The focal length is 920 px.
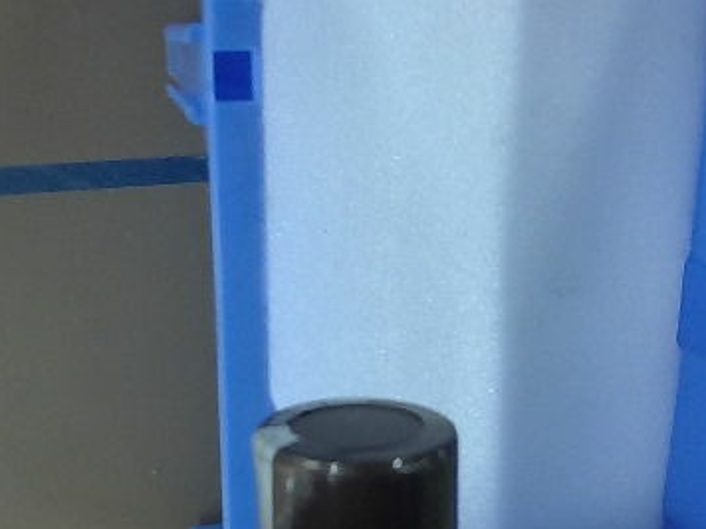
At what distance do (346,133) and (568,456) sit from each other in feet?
0.551

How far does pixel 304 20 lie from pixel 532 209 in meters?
0.114

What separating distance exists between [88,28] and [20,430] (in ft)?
0.494

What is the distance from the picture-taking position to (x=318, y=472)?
0.442ft

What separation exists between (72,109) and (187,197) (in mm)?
50

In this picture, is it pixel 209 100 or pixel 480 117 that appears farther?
pixel 480 117

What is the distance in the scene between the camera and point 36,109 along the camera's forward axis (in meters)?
0.311

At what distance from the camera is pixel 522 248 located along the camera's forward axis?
0.362 metres

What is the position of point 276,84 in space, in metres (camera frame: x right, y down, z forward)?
(-0.027, -0.064, 0.324)

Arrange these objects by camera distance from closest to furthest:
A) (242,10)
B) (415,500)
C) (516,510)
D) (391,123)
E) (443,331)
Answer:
(415,500)
(242,10)
(391,123)
(443,331)
(516,510)

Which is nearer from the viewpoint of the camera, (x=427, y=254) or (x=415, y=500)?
(x=415, y=500)

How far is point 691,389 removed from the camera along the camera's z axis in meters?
0.385

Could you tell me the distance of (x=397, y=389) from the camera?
14.28 inches

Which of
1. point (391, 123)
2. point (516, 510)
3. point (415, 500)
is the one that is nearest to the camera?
point (415, 500)

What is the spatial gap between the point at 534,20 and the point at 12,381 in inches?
9.19

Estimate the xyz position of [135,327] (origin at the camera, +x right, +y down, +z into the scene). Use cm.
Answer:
(-8.1, 2.4, 33.9)

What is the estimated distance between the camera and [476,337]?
36.7cm

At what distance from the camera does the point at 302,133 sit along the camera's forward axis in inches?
13.01

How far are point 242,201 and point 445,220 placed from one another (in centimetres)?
15.2

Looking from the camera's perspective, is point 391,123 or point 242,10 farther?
point 391,123

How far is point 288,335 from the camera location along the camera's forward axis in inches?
13.64

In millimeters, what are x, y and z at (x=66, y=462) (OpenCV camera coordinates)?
(-111, 77, 345)

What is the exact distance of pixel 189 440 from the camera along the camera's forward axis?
35.5cm
